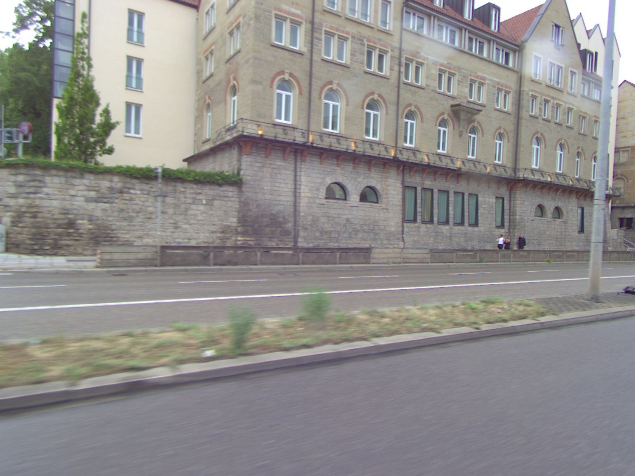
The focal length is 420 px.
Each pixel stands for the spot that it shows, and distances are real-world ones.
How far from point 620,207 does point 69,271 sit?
61.3 m

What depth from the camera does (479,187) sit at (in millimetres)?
32682

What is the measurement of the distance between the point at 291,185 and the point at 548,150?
82.9ft

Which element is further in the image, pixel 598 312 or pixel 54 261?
pixel 54 261

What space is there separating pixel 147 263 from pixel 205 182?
652 centimetres

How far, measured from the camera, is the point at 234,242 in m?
17.3

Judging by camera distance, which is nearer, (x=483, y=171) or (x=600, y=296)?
(x=600, y=296)

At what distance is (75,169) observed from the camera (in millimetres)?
17273

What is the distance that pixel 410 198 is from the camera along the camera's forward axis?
94.6ft

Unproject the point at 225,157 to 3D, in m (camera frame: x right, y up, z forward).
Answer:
(-5.08, 4.32, 22.82)

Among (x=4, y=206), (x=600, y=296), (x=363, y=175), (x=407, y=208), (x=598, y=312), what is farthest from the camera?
(x=407, y=208)

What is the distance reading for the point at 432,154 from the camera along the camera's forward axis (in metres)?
29.8

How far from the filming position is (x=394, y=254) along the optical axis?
22525 mm

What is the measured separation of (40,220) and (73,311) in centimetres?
1218

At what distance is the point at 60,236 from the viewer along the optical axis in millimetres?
16974

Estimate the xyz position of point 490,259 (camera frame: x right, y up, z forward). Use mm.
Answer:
(10464, -1260, 26365)

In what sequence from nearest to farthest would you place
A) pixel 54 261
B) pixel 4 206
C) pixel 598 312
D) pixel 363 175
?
pixel 598 312 < pixel 54 261 < pixel 4 206 < pixel 363 175

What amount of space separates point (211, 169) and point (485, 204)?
21.9 meters

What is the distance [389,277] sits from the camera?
1469 cm

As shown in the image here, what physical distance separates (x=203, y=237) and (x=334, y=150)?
9139 millimetres

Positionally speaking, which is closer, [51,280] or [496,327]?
[496,327]

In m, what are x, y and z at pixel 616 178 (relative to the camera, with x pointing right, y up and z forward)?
(37.40, 7.16, 55.56)

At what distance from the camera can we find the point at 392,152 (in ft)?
90.8
